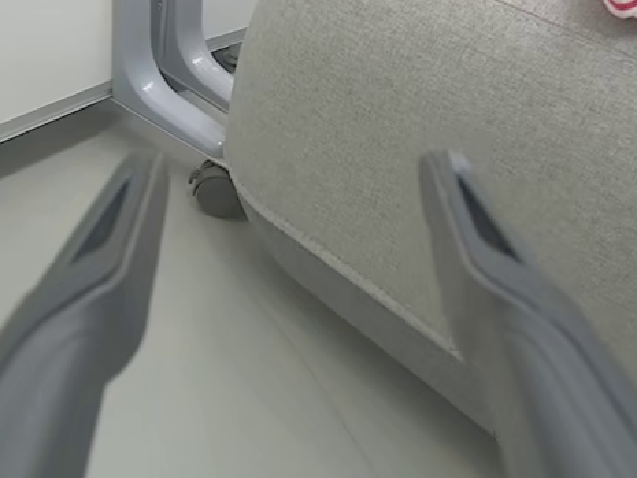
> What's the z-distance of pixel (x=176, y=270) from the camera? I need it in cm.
62cm
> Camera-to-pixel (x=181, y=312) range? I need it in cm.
59cm
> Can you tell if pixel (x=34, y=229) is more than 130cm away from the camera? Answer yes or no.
no
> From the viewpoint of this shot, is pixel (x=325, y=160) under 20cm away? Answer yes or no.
no
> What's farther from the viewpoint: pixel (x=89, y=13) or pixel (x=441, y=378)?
pixel (x=89, y=13)
